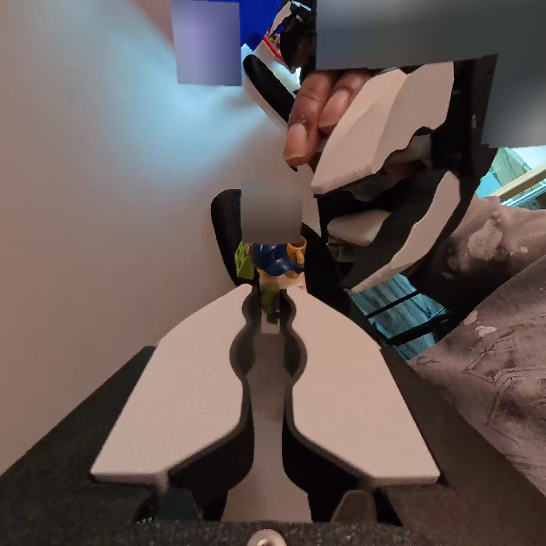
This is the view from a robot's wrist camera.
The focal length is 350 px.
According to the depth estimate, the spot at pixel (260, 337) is 260 millimetres from the camera.
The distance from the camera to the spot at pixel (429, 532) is 50 millimetres.
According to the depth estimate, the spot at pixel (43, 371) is 137 millimetres from the camera.
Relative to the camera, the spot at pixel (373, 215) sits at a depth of 199 millimetres.
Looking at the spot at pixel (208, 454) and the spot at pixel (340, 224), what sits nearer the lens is the spot at pixel (208, 454).
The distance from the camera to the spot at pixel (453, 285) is 410 millimetres.
